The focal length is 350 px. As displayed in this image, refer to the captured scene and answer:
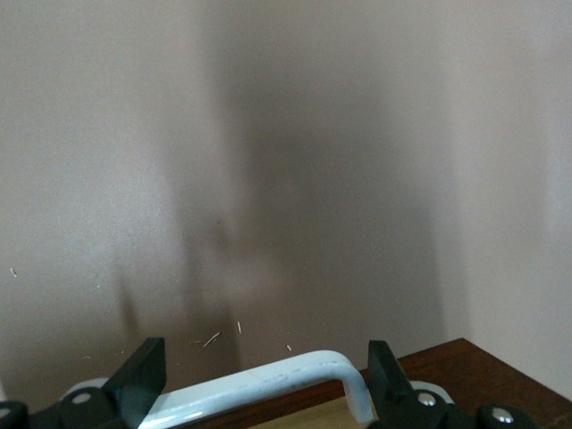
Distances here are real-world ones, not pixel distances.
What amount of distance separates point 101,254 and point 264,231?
0.403 feet

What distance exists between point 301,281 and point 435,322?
0.452ft

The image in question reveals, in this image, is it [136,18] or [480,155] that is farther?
[480,155]

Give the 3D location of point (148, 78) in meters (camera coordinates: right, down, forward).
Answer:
(-0.101, -0.101, 0.248)

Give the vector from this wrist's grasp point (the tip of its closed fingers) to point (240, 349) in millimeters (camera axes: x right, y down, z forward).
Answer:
(-29, 46, 120)

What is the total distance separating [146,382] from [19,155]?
0.646 ft

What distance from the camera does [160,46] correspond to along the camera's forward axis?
0.247 metres

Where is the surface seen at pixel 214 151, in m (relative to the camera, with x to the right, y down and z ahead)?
(-0.057, -0.051, 0.264)

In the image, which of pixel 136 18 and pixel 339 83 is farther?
pixel 339 83

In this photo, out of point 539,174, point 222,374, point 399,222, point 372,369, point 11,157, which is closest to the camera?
point 372,369

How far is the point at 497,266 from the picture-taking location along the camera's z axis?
330 millimetres

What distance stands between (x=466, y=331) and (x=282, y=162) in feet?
0.785

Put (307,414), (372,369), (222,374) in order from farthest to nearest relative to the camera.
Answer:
(222,374)
(307,414)
(372,369)

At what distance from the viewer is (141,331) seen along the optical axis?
0.873 feet

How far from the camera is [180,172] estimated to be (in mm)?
260

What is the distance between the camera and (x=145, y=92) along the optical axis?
0.815 feet

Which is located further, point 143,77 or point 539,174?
point 539,174

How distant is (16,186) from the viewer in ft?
0.779

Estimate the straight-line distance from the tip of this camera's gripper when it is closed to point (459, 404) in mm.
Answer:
110

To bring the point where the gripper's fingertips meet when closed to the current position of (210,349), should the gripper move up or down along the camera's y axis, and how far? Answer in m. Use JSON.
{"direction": "down", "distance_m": 0.043}

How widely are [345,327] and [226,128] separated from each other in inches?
7.67

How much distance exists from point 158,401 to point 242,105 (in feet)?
0.676

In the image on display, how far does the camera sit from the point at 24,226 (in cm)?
24.1

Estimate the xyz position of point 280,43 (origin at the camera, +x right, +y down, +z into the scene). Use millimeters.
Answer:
(-7, -135, 265)

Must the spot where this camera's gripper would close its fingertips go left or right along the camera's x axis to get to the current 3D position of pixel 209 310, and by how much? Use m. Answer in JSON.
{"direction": "left", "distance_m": 0.053}

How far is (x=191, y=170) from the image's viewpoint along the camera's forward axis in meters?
0.262

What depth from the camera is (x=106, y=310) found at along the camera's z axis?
25.9cm
